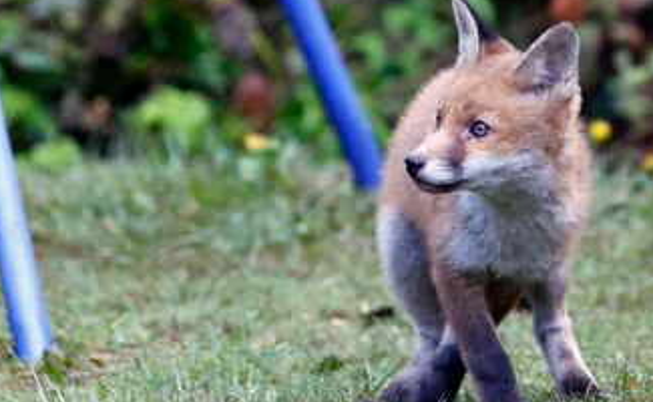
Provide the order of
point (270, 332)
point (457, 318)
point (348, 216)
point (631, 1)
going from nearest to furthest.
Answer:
point (457, 318), point (270, 332), point (348, 216), point (631, 1)

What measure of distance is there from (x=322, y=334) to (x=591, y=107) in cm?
742

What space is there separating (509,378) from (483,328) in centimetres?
21

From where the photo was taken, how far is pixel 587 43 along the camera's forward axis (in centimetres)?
1827

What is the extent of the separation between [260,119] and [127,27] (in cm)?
95

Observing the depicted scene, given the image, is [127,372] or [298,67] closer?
[127,372]

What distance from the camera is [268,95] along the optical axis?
1916 centimetres

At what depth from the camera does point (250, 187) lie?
14.8m

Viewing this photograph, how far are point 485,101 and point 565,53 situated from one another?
0.25 metres

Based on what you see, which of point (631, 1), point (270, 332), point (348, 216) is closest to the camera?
point (270, 332)

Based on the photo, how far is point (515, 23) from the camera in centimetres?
1945

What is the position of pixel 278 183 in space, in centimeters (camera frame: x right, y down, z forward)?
(-20, -7, 1488)

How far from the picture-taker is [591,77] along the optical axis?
1863 centimetres

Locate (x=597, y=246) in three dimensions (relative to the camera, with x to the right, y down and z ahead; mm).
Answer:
(1033, 172, 13733)

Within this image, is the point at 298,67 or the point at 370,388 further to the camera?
the point at 298,67

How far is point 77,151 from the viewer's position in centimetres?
1878

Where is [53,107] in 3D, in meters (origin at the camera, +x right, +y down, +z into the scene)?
(-1.48, -0.51, 19.57)

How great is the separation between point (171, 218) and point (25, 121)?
191 inches

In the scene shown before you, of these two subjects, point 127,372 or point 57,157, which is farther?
point 57,157

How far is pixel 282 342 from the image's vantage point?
1116 cm

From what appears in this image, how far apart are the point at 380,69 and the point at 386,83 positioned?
89 mm

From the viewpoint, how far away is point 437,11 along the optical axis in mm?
19523

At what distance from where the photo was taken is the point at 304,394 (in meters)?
9.58
